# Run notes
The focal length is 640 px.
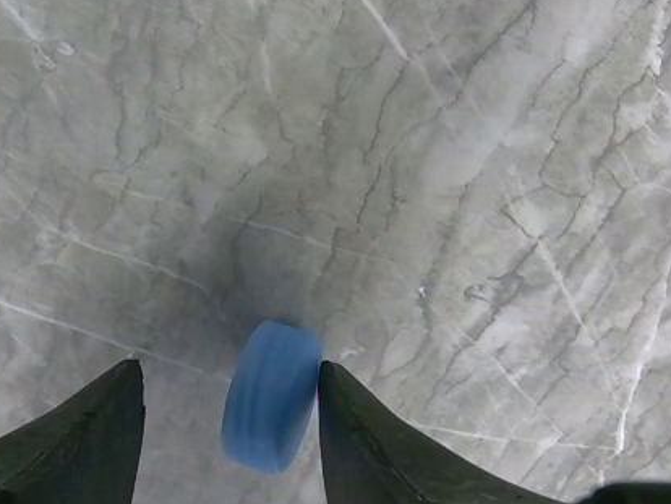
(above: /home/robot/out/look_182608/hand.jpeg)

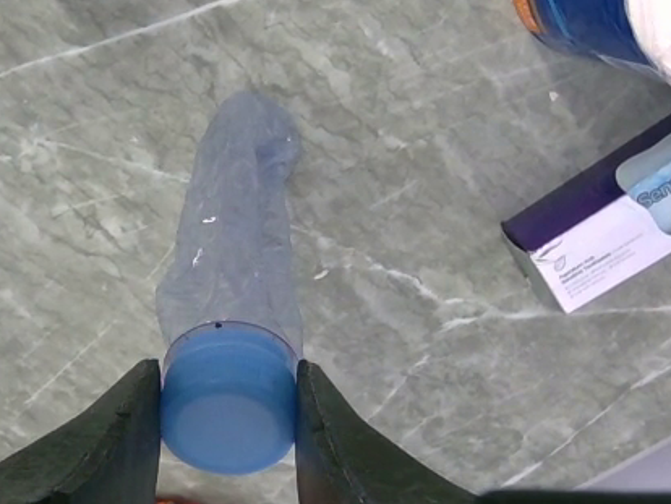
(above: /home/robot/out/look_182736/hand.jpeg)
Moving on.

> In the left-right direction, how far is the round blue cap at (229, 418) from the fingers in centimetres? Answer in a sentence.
My estimate is 0.1 centimetres right.
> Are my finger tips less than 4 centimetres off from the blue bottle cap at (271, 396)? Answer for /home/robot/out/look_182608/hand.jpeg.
Yep.
